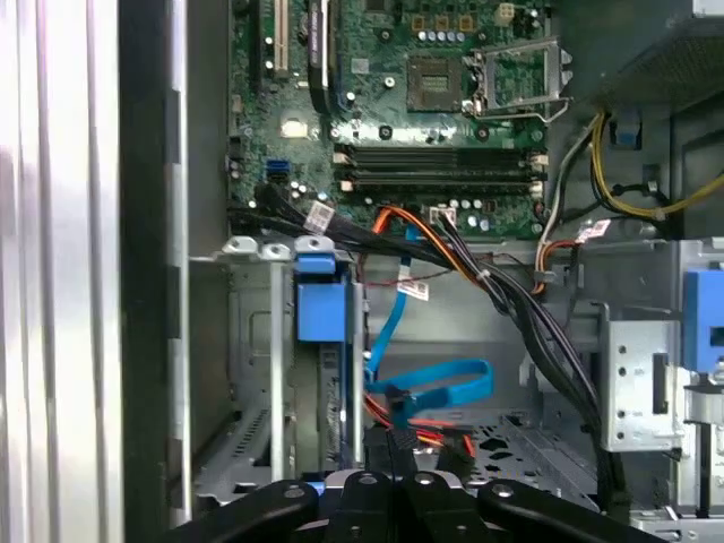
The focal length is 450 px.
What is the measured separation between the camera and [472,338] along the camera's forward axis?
36.7cm

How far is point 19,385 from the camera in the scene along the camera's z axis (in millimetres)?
361

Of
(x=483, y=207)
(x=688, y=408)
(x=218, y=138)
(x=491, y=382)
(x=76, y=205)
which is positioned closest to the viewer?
(x=491, y=382)

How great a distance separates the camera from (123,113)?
0.186 meters

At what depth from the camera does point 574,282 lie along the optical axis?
284 millimetres

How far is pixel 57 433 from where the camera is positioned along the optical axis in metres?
0.363

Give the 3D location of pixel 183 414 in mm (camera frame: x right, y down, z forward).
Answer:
(-77, 61, 197)

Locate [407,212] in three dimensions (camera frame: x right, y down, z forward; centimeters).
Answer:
(3.3, -4.4, 30.9)

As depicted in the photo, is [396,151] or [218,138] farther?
[396,151]

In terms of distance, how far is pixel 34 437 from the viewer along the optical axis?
362 mm

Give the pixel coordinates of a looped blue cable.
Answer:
(462, 393)

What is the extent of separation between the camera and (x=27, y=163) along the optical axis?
360 mm

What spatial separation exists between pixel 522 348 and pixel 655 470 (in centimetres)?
15.2

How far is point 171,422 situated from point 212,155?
17.5cm

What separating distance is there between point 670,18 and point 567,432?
10.15 inches

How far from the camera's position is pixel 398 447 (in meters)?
0.145

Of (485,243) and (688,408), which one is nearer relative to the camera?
(688,408)

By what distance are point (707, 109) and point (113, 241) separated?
465 mm
